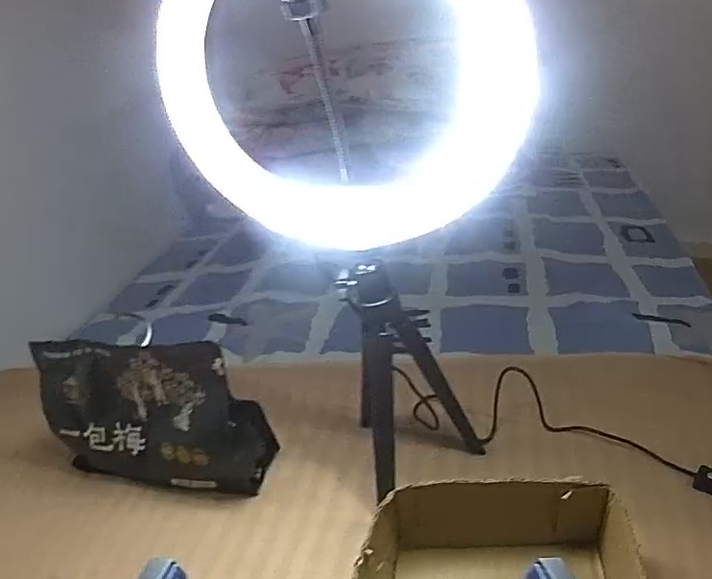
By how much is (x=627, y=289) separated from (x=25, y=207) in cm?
91.5

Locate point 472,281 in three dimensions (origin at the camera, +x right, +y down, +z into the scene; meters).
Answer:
(0.170, -0.014, 0.858)

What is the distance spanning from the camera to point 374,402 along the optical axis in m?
0.452

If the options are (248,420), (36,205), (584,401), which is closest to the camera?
(248,420)

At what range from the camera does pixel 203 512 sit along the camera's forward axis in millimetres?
486

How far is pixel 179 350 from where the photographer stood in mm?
467

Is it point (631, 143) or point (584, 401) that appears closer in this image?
point (584, 401)

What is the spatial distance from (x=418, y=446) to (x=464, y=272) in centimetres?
41.4

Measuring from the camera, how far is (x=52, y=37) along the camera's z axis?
87.3 cm

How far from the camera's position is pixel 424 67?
13.45 inches

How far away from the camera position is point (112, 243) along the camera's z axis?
3.488 feet

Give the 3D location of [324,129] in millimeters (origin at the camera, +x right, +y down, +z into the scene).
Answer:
(-21, -109, 392)

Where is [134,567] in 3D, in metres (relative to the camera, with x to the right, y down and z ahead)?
(-0.189, 0.227, 0.432)

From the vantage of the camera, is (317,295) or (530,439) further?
(317,295)

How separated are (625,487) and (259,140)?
399 millimetres

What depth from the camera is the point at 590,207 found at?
43.91 inches

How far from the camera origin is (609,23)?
136.4 cm

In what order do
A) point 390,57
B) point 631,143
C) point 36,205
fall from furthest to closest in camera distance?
1. point 631,143
2. point 36,205
3. point 390,57

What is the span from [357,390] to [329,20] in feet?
1.285

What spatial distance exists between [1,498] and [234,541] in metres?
0.299

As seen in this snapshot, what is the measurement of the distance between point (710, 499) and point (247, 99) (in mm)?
480

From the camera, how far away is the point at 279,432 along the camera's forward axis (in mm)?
577

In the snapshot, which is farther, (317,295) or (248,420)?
(317,295)
